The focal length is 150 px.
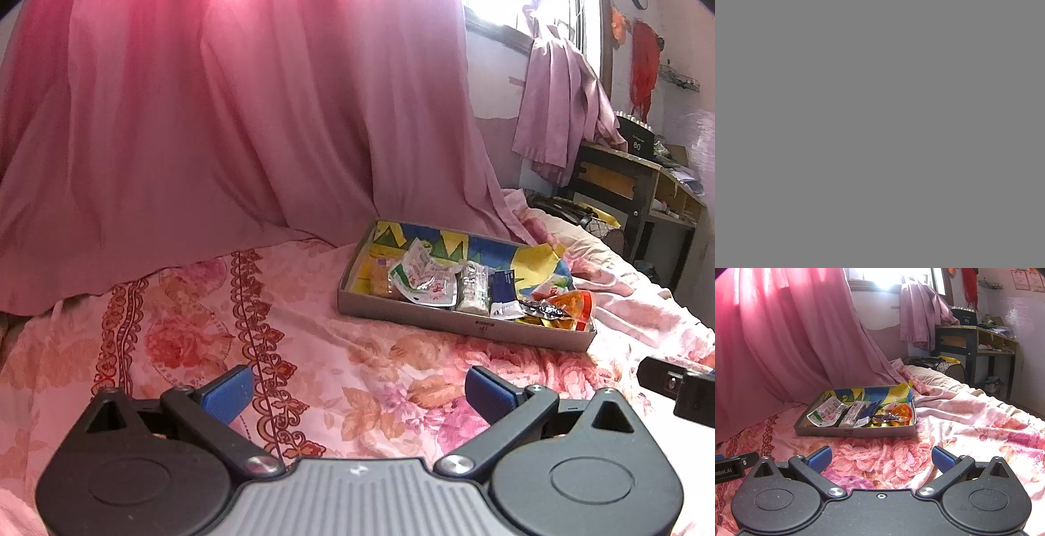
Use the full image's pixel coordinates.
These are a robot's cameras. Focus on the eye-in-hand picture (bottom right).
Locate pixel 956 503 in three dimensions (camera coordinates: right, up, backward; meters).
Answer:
(0.028, -0.035, -0.046)

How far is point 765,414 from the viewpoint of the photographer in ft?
1.685

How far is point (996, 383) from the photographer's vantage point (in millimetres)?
1404

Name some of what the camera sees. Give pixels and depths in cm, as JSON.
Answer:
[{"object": "orange wrapper", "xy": [902, 411], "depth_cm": 40.4}, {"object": "shallow grey cardboard box", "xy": [859, 432], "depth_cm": 38.6}, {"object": "pink curtain", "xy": [777, 340], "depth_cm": 50.5}, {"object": "dark wooden desk", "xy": [977, 338], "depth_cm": 67.7}, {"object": "white-and-green pouch", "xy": [825, 413], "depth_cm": 44.8}, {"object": "pale wrapped bar", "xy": [853, 413], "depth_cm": 43.7}]

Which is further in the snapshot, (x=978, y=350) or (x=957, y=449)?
(x=978, y=350)

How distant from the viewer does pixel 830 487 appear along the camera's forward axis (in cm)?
5.9

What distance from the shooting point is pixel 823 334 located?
0.614 metres

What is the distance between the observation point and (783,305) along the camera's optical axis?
1.577ft

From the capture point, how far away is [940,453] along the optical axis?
0.376ft

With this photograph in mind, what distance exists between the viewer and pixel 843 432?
1.277 feet

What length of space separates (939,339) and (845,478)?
100.9cm

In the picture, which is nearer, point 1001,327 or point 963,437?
point 963,437

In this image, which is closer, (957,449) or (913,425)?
(957,449)

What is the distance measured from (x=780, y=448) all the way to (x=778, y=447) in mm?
12

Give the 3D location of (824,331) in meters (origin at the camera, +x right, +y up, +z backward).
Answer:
(-0.267, 0.364, -0.618)

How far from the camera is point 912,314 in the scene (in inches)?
31.44

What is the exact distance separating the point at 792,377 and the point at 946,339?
3.072 ft

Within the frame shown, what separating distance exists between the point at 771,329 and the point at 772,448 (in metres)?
0.502
